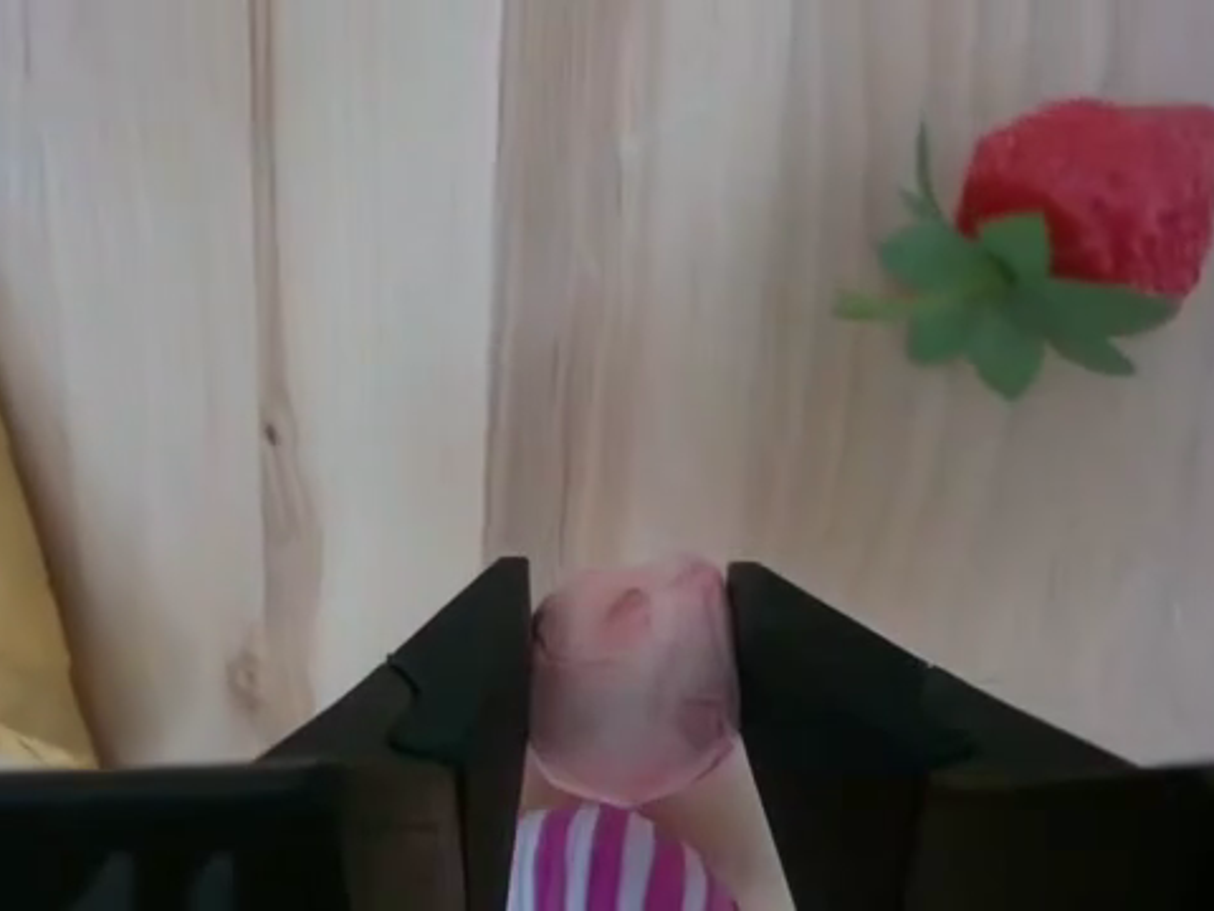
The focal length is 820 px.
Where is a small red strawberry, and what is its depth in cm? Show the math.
Location: (1060, 266)
Edges: (979, 372), (1109, 104)
Span in pixels = √((1109 - 979)² + (372 - 104)²) = 298 px
Physical span ≈ 4.0 cm
Distance = focal length × physical span / span in pixels = 820 × 4.0 / 298 = 11.0 cm
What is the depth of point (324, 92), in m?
0.14
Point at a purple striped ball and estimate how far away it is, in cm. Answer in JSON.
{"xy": [600, 861], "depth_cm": 13.5}
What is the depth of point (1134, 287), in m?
0.10
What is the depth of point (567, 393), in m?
0.14
